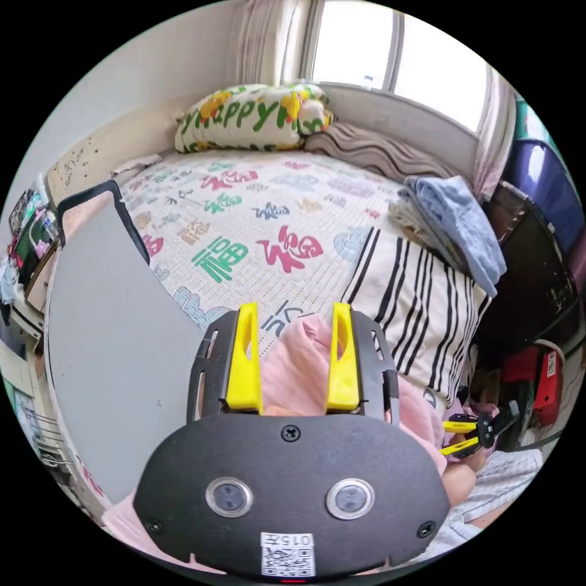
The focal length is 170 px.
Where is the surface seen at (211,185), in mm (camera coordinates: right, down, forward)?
(-282, -376, 460)

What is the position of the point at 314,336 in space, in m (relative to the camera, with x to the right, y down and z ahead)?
(0.023, 0.048, 0.211)

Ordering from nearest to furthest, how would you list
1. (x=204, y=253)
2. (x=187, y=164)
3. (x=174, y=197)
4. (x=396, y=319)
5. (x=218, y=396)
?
1. (x=218, y=396)
2. (x=396, y=319)
3. (x=204, y=253)
4. (x=174, y=197)
5. (x=187, y=164)

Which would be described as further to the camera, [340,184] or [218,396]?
[340,184]

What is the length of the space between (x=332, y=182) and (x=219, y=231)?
1.476 ft

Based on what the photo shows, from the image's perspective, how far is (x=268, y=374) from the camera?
0.169 metres

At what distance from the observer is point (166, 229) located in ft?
1.109

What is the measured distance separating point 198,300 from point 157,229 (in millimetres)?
297

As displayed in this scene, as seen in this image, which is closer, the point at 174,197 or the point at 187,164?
the point at 174,197

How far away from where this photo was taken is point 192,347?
7.73 inches

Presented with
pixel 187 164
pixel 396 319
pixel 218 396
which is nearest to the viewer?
pixel 218 396

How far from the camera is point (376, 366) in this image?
0.243 feet

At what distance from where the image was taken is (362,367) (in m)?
0.074

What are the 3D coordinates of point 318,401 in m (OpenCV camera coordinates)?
(0.025, 0.112, 0.166)

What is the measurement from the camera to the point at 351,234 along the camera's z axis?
0.354m

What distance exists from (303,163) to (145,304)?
81.5cm

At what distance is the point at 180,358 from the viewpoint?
0.180 meters

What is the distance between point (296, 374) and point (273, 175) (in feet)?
2.078

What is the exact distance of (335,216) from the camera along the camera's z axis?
1.272 feet

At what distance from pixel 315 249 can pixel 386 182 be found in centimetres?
68.5

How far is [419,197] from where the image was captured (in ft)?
1.091

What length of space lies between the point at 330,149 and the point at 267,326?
1030 millimetres

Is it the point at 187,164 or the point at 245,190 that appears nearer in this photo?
the point at 245,190
